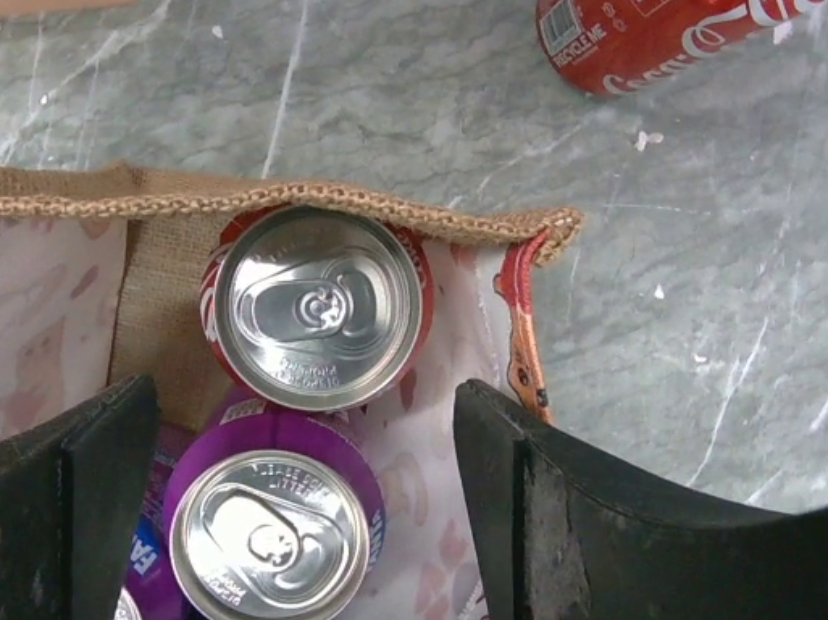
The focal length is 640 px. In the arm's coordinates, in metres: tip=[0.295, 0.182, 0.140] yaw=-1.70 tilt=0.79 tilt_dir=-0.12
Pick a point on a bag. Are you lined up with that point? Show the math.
Bag: pixel (44, 286)
Where the gripper would land if lowered straight down: (319, 373)
Error right in the picture ~ -0.089 m
Error up in the picture ~ 0.021 m
Picture right, in the arm's axes = (cos(yaw), sin(yaw)) = (cos(-1.70), sin(-1.70)) = (-0.129, -0.992)
Picture up, in the arm's axes = (-sin(yaw), cos(yaw)) = (0.992, -0.129)
Move = error right * picture right + error up * picture up = -0.089 * (-0.129, -0.992) + 0.021 * (0.992, -0.129) = (0.032, 0.086) m
Target = tip + move = (0.295, 0.182) + (0.032, 0.086) = (0.327, 0.268) m
Length of the move = sqrt(0.032**2 + 0.086**2) = 0.092 m
Lined up (within 0.02 m)? 0.092 >= 0.02, so no
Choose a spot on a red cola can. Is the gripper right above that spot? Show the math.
Red cola can: pixel (315, 296)
Where the gripper would land if lowered straight down: (319, 373)
Error right in the picture ~ -0.001 m
Error up in the picture ~ 0.021 m
Picture right, in the arm's axes = (cos(yaw), sin(yaw)) = (cos(-1.70), sin(-1.70)) = (-0.129, -0.992)
Picture up, in the arm's axes = (-sin(yaw), cos(yaw)) = (0.992, -0.129)
Move = error right * picture right + error up * picture up = -0.001 * (-0.129, -0.992) + 0.021 * (0.992, -0.129) = (0.021, -0.002) m
Target = tip + move = (0.295, 0.182) + (0.021, -0.002) = (0.316, 0.180) m
Length of the move = sqrt(0.021**2 + (-0.002)**2) = 0.021 m
Lined up (within 0.02 m)? 0.021 >= 0.02, so no
